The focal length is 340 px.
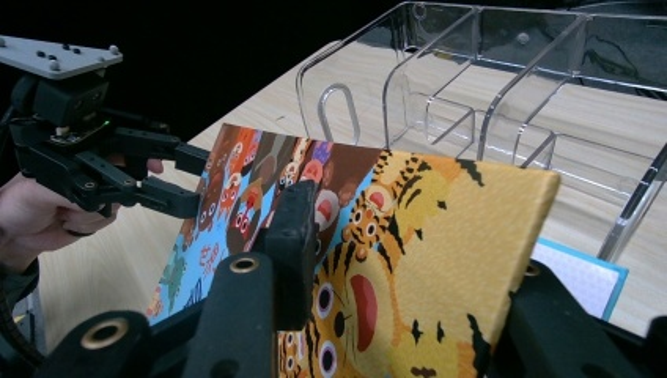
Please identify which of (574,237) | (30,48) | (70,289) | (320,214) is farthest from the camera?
(70,289)

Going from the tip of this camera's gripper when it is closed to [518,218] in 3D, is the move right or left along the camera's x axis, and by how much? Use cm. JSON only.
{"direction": "right", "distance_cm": 2.5}

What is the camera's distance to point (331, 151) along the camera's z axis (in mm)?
130

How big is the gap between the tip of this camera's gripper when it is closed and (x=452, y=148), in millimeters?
291

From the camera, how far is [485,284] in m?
0.062

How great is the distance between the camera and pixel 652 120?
0.324 metres

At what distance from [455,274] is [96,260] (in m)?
0.481

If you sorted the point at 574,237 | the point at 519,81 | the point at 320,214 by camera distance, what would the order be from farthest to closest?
the point at 574,237 → the point at 519,81 → the point at 320,214

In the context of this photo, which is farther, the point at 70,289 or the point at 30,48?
the point at 70,289

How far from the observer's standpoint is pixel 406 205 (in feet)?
0.267

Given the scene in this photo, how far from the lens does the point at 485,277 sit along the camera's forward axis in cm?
6.2

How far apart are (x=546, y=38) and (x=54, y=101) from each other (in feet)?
1.150

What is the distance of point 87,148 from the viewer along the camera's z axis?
25.1 centimetres

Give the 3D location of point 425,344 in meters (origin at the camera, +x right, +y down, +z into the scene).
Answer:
(0.018, 0.030, 0.067)

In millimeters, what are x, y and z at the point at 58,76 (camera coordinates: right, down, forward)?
(-180, -75, 223)

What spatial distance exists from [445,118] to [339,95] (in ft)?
0.470

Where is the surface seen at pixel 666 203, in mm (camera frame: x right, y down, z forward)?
(263, 11, 267)

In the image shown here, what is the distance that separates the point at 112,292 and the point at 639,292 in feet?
1.577

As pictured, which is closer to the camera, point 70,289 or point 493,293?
point 493,293

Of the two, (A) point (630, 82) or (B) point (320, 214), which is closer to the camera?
(B) point (320, 214)

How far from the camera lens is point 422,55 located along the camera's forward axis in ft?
0.824

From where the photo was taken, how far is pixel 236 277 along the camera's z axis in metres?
0.065

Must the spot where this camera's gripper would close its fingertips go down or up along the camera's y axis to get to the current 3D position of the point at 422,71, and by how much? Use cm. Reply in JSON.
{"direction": "up", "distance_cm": 9.9}

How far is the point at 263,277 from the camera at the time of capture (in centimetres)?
6.5

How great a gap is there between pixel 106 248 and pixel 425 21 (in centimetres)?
45.8

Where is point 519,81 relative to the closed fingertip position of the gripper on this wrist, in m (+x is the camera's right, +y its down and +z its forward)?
(0.100, -0.072, 0.085)

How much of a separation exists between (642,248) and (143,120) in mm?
411
